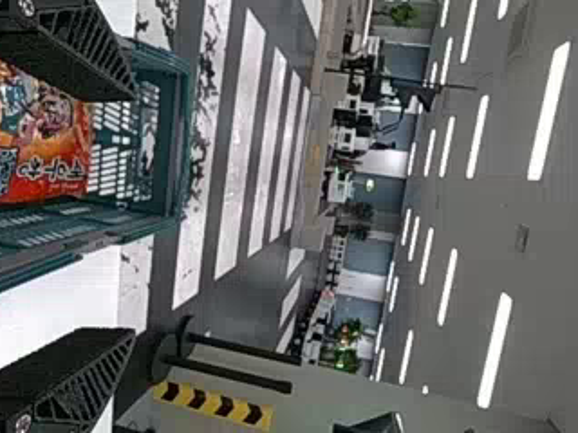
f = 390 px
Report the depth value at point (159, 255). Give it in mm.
2347 millimeters
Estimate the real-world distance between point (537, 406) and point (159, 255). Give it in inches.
119 inches
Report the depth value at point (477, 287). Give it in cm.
490 centimeters
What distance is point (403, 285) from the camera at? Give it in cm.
1098 centimeters
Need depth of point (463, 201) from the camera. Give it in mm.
6344 millimeters
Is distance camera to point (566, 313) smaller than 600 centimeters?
yes
